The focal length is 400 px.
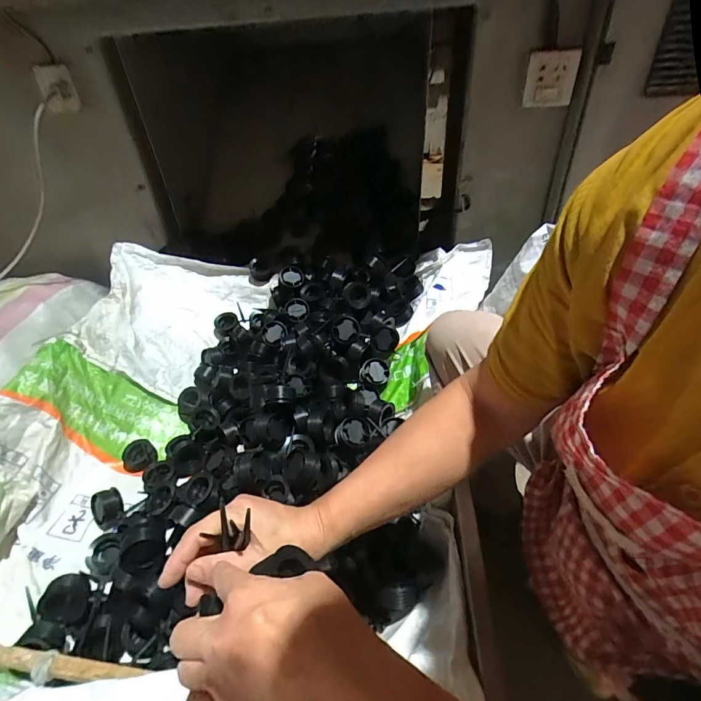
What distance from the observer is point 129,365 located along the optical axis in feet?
2.82

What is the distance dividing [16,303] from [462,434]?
1.09 metres

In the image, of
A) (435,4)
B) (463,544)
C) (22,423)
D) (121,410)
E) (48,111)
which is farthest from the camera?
(48,111)

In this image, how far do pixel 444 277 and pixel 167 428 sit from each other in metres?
0.67

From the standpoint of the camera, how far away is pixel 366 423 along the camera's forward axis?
28.04 inches

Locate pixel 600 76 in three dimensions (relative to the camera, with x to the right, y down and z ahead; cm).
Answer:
(40.3, -44.2, 65.3)

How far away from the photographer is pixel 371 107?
93.8 cm

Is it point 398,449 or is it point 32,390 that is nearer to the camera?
point 398,449

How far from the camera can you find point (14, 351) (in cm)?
87.6

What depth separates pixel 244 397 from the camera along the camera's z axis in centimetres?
86.0

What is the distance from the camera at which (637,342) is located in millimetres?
234

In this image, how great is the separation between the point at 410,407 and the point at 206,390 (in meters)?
0.45

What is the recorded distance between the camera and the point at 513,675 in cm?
57.3

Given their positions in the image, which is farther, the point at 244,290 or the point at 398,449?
the point at 244,290

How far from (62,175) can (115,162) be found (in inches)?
7.56

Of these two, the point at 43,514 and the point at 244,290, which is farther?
the point at 244,290

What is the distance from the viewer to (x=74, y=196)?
1162 mm

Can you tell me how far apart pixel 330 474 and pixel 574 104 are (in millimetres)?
754

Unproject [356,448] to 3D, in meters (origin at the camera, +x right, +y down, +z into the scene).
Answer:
(0.011, 0.171, 0.705)

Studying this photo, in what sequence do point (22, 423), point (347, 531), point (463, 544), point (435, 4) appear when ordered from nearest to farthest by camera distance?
point (347, 531) → point (463, 544) → point (435, 4) → point (22, 423)

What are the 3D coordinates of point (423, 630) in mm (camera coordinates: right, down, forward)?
(87, 334, 483)

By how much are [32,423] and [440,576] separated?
0.74 metres

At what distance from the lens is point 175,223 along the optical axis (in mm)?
1138
